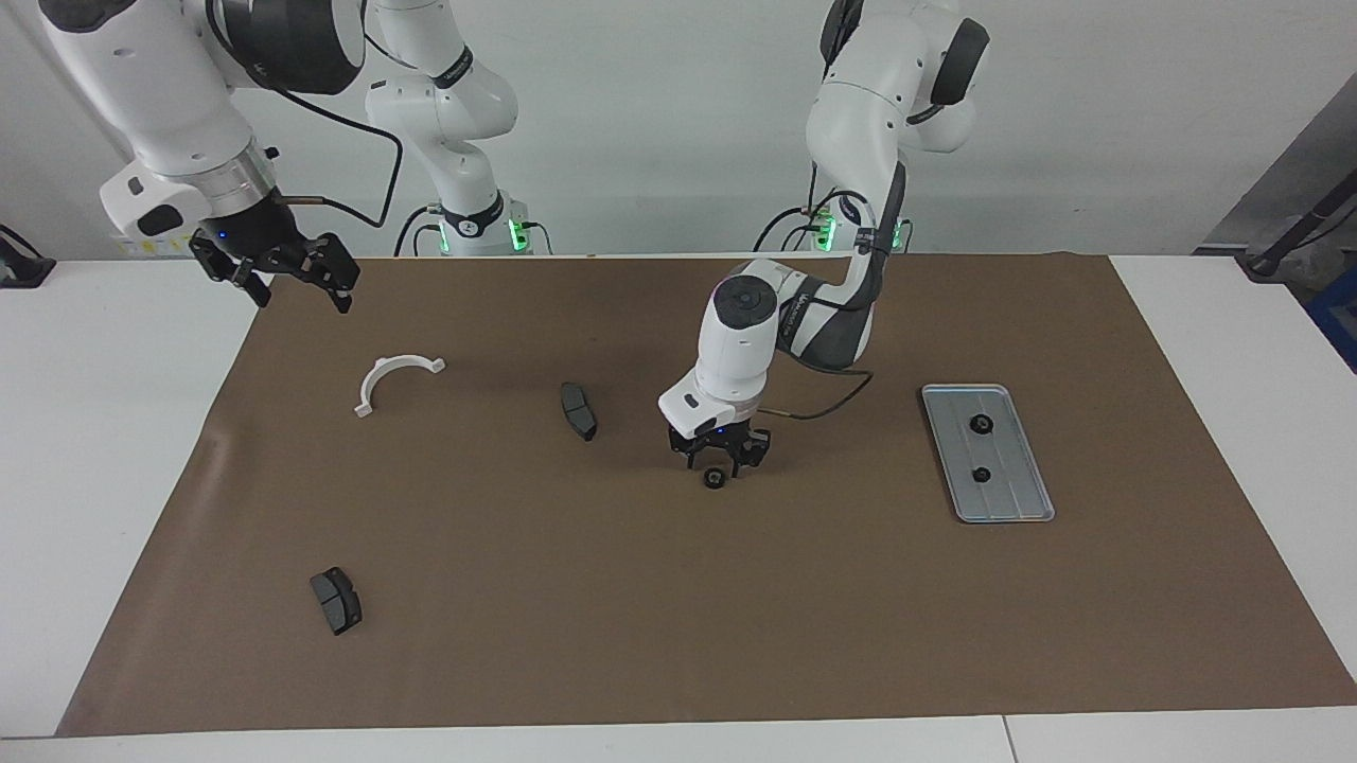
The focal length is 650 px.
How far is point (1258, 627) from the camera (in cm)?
86.1
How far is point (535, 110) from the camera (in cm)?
167.9
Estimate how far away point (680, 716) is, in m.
0.782
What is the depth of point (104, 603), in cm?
84.3
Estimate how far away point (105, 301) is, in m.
1.143
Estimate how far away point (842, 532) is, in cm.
92.3
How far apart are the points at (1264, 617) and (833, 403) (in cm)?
62.7
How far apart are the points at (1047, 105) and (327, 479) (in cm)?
190.1
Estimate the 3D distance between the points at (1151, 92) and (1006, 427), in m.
1.296
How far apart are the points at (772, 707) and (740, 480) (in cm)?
30.7
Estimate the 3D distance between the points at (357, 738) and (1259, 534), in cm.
124.5
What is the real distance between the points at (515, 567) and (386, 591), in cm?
16.8
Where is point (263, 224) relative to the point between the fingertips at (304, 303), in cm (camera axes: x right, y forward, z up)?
3.7, -13.1, 5.8
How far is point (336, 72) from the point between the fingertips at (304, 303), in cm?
28.0
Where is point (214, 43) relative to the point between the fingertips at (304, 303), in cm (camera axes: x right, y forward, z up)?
4.8, -20.9, 18.3
